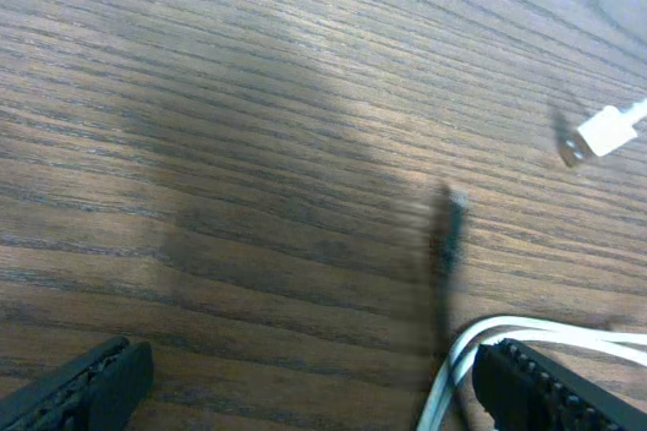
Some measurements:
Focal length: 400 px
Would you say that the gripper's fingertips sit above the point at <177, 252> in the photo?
No.
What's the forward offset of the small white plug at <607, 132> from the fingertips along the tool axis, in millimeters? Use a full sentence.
In the gripper's forward direction, the gap from the tips to the small white plug at <607, 132> measures 112 mm.
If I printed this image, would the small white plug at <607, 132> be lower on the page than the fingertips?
No.
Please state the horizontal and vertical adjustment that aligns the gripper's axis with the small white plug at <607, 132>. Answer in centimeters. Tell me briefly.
Shift 13.6 cm right and 2.9 cm up.
